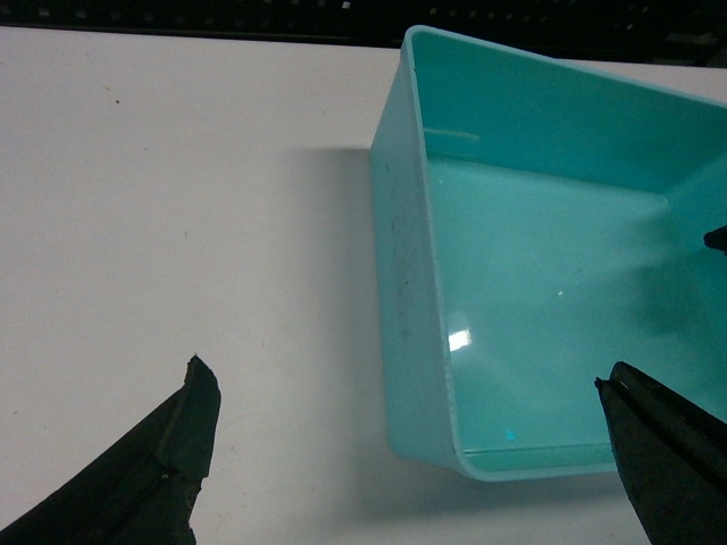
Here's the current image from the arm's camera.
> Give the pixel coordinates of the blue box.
(546, 262)
